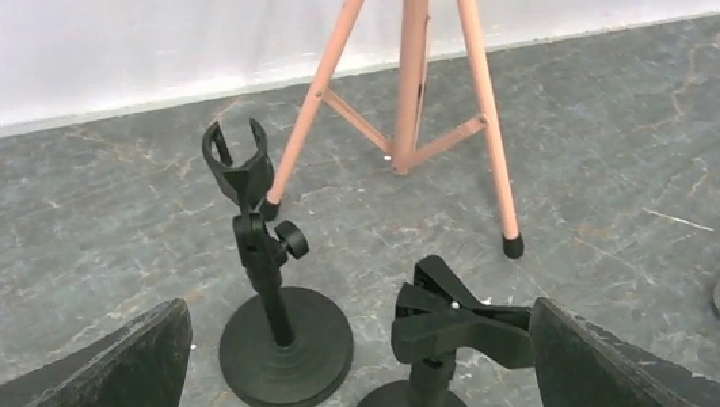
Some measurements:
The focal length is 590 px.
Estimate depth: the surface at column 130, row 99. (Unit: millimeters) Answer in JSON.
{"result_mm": 711}
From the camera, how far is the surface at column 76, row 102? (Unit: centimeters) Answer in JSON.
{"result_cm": 70}
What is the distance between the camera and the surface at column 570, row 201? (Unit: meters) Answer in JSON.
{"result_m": 0.61}
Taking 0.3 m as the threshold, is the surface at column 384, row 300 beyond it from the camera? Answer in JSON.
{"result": true}
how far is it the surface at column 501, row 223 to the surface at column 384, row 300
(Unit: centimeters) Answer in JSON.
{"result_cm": 15}
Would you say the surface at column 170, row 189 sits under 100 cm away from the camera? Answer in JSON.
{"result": true}
